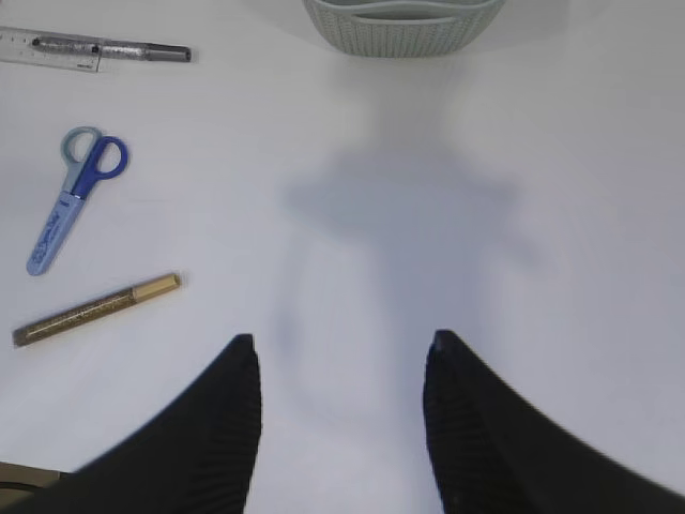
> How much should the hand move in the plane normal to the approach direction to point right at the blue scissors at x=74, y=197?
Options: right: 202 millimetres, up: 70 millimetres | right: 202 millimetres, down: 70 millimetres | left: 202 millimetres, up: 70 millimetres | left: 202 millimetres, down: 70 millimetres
left: 202 millimetres, down: 70 millimetres
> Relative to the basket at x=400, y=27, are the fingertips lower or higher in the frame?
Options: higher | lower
lower
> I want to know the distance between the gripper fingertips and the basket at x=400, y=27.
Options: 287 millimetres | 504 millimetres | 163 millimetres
287 millimetres
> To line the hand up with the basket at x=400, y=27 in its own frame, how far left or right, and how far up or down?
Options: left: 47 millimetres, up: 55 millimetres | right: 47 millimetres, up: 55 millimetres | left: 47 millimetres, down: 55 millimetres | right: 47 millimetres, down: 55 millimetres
right: 47 millimetres, up: 55 millimetres
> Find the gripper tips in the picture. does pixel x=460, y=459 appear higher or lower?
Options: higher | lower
lower
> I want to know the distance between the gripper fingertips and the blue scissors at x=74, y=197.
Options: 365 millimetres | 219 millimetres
365 millimetres
